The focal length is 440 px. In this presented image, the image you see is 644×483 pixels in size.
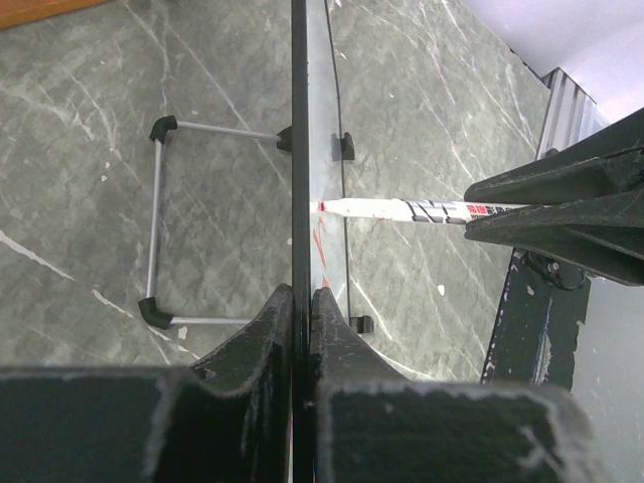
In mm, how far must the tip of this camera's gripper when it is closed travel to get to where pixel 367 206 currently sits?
53

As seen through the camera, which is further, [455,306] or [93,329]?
[455,306]

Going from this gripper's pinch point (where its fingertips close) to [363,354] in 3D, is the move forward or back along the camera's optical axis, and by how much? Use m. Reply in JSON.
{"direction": "back", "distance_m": 0.062}

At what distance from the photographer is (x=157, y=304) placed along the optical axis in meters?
0.29

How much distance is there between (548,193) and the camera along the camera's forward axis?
0.18 metres

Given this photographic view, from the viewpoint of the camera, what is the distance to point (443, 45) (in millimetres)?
556

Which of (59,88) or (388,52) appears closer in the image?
(59,88)

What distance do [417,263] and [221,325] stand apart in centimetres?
19.7

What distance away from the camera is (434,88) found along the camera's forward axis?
0.52 meters

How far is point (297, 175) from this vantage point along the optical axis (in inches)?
5.66

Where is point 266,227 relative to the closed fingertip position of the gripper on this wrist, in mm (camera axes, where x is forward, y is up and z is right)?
(202, 29, -40)

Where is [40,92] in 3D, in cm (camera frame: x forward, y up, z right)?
(30.1, 10.4, -19.6)

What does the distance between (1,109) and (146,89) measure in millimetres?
98

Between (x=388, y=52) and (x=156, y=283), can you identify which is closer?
(x=156, y=283)

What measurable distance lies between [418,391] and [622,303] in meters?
0.65

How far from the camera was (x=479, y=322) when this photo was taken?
42.8cm

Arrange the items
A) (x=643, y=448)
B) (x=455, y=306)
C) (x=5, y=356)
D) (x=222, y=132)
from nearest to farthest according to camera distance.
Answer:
(x=5, y=356), (x=222, y=132), (x=455, y=306), (x=643, y=448)

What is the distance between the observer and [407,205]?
0.18 m

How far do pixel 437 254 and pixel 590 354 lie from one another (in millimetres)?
231

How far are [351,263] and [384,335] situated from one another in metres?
0.07

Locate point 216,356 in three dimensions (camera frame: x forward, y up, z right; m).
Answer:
(0.087, -0.023, -0.021)

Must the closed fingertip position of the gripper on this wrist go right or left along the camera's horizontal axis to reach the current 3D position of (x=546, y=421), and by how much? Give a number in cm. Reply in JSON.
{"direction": "right", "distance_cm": 2.2}

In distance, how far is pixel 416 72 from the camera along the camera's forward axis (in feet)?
1.67

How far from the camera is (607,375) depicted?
490mm

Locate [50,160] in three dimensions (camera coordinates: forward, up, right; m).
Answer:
(0.290, 0.054, -0.182)

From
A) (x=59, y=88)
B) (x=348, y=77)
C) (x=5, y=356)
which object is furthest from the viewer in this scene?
(x=348, y=77)

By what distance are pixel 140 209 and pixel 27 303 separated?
0.299 feet
